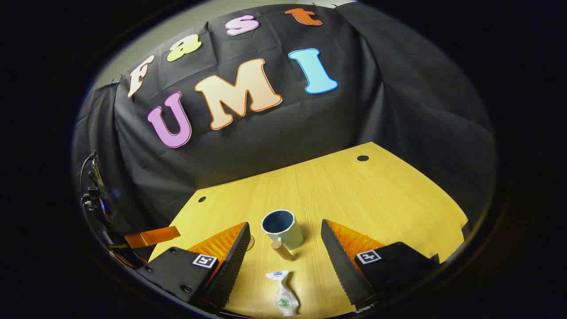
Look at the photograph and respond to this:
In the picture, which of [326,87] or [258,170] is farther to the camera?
[258,170]

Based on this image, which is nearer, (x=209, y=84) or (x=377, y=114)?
(x=209, y=84)

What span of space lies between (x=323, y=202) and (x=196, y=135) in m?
0.677

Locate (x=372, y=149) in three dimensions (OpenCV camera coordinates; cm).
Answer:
(43.0, -7.2, 58.7)

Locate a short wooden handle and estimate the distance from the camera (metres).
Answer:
(281,249), 0.220 metres

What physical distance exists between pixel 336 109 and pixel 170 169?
100.6cm

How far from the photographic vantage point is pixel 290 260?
0.258 m

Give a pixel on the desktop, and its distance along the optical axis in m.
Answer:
(376, 195), 0.347 m

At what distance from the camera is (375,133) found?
2.156 ft

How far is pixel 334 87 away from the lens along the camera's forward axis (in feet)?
1.804

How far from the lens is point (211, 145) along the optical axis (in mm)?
652

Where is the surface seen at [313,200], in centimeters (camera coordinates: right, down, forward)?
(9.5, 13.8, 43.6)

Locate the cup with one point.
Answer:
(283, 228)

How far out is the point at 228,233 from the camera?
112 millimetres

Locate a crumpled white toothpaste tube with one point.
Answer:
[283, 294]

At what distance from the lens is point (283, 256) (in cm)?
22.9

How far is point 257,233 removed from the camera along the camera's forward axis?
1.223 ft

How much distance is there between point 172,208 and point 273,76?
1067 millimetres

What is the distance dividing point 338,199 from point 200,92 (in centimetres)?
76.9

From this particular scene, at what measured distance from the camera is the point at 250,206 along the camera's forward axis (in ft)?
1.689

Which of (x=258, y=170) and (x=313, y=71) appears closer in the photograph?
(x=313, y=71)
